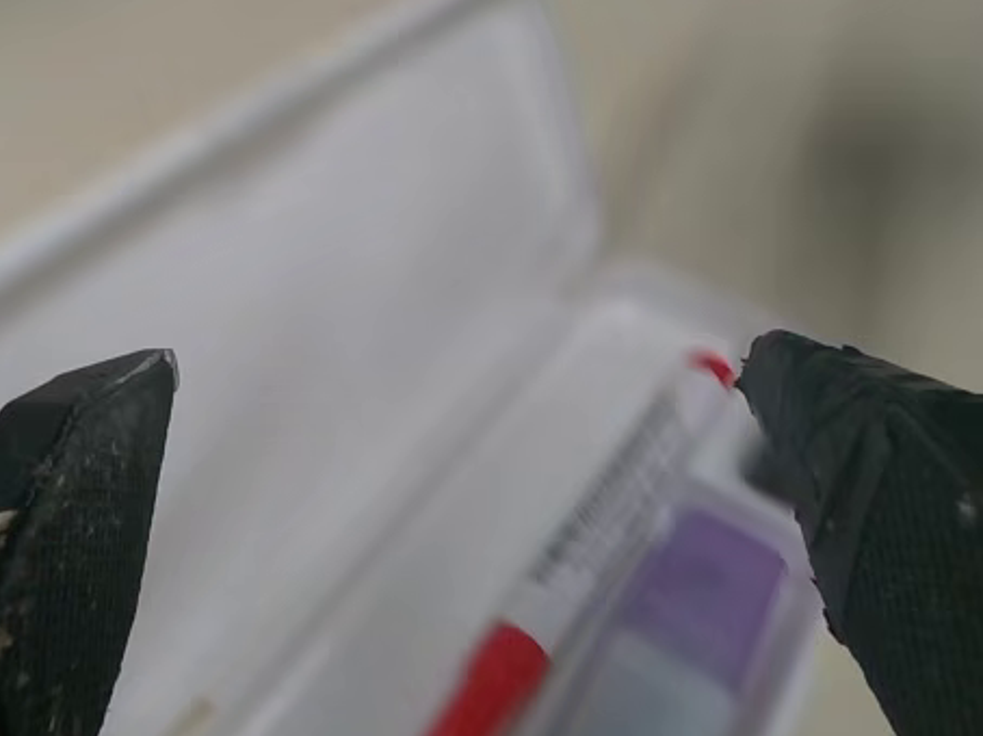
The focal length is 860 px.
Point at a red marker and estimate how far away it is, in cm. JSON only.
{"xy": [512, 661], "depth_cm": 16.7}
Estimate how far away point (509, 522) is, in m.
0.198
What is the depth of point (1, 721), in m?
0.060
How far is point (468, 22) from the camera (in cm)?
21.1
